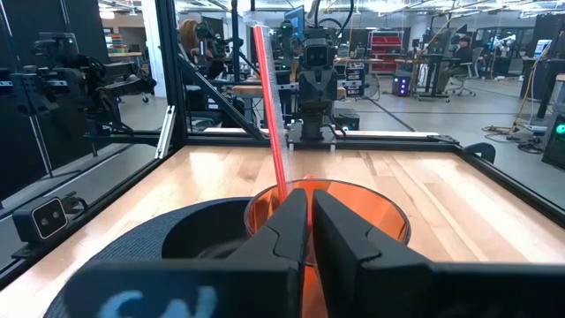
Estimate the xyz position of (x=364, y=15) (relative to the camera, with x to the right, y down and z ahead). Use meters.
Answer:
(1.353, -2.398, 4.715)

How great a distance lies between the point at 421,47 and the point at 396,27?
53.3cm

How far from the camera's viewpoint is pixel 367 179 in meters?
0.574

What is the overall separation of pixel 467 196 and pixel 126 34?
518.9 cm

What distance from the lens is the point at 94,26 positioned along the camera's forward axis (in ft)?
9.481

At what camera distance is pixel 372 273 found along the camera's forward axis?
0.055 meters

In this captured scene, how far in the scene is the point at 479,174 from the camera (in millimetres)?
611

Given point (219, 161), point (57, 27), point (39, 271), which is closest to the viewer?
point (39, 271)

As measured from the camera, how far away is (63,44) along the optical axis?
1.937ft

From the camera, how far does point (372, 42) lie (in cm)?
477.9

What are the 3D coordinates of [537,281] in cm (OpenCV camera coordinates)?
(3.0, 1.4, 3.4)

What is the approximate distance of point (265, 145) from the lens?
0.755m

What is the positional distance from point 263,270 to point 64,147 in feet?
10.614

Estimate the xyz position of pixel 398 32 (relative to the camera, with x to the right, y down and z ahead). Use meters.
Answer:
(1.906, -2.103, 4.672)

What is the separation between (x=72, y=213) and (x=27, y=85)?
1.113 feet

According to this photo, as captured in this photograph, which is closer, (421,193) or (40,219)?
(40,219)

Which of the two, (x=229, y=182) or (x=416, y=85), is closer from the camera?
(x=229, y=182)

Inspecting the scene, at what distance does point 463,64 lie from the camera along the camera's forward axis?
4.832 meters

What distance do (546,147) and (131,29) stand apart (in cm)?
577.3

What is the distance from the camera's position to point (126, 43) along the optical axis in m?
4.451

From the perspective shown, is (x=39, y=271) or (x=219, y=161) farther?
(x=219, y=161)

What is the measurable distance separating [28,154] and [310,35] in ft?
8.655

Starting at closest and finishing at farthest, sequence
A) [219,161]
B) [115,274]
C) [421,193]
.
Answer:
[115,274]
[421,193]
[219,161]
